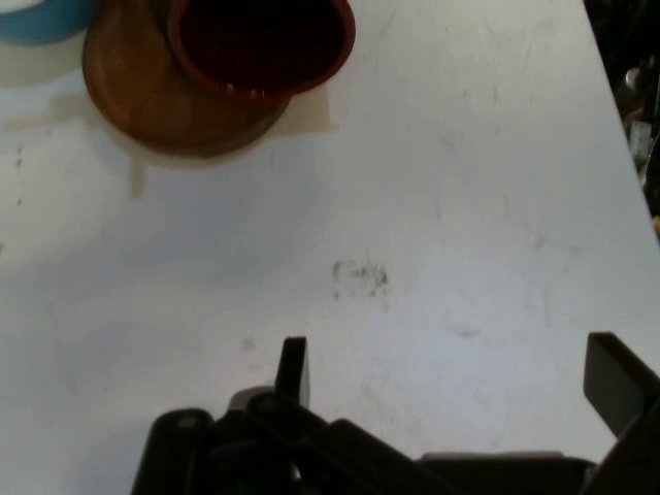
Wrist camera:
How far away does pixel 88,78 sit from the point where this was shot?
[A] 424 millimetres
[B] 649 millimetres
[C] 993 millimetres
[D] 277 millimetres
[A]
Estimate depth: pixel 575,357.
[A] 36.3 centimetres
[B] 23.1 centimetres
[A]
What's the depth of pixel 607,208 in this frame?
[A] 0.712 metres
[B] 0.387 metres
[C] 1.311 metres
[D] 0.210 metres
[B]
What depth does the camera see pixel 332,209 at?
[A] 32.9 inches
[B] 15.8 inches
[B]
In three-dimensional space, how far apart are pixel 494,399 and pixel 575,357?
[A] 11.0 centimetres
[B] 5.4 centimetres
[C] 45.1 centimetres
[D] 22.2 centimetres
[B]
